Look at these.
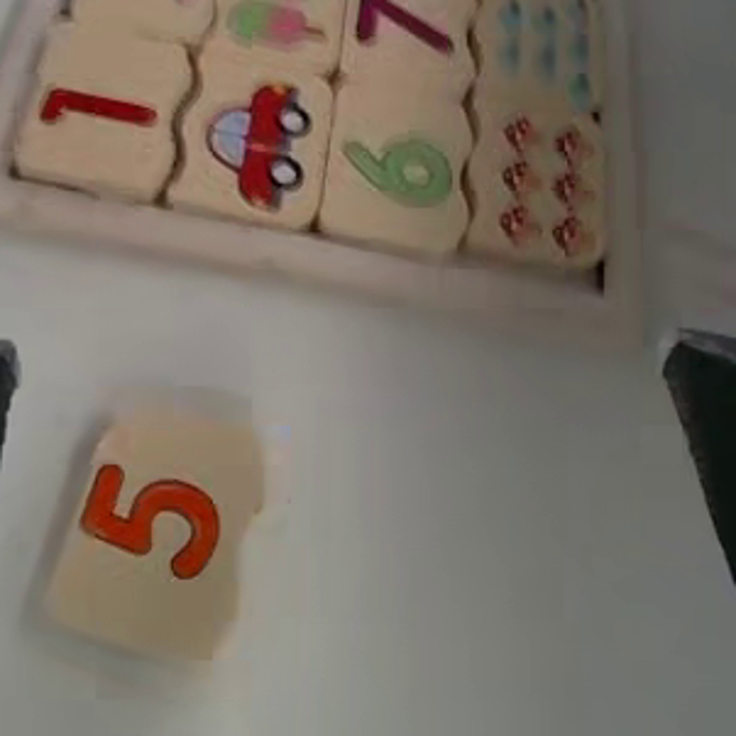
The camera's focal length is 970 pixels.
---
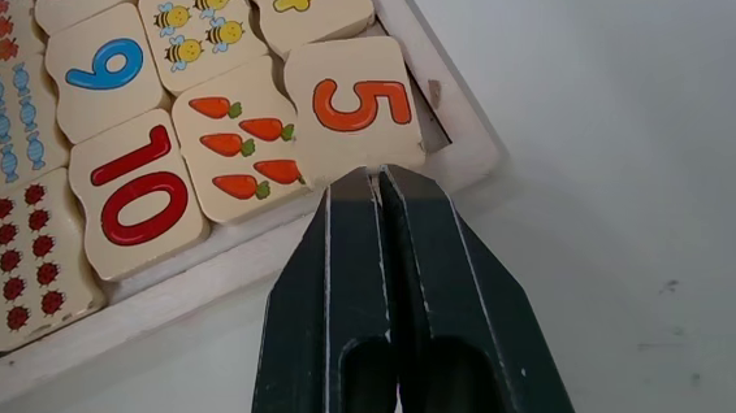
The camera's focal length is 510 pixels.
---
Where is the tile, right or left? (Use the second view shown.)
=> left
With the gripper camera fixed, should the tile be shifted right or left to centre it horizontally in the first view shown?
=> right
